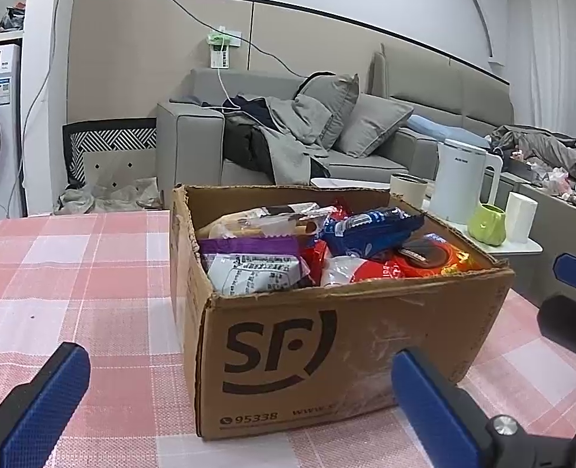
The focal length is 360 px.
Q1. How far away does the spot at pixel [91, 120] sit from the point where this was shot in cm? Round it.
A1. 211

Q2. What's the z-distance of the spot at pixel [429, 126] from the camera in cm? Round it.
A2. 247

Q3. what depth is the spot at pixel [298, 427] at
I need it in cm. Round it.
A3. 24

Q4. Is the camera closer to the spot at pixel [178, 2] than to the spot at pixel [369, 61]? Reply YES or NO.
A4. YES

